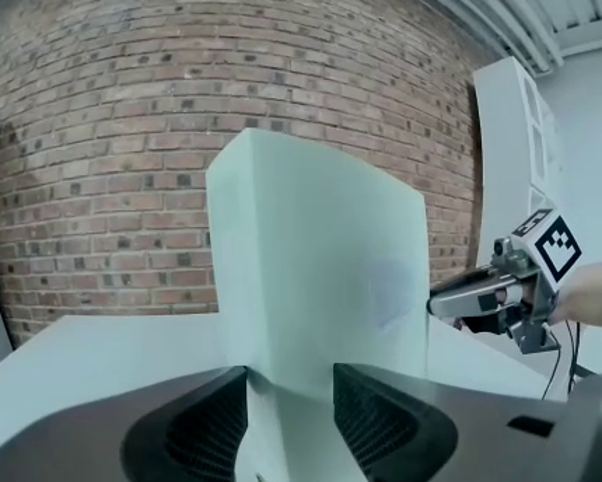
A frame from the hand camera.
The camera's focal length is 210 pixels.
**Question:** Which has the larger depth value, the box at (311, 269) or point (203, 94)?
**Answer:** Point (203, 94).

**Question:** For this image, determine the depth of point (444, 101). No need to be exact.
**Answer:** 84 centimetres.

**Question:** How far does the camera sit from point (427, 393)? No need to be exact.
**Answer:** Point (427, 393) sits about 5 centimetres away.

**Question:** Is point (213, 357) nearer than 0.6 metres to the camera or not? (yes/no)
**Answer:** yes

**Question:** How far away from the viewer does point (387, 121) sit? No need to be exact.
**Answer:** 75 centimetres.

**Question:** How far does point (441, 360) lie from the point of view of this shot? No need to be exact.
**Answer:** About 39 centimetres.

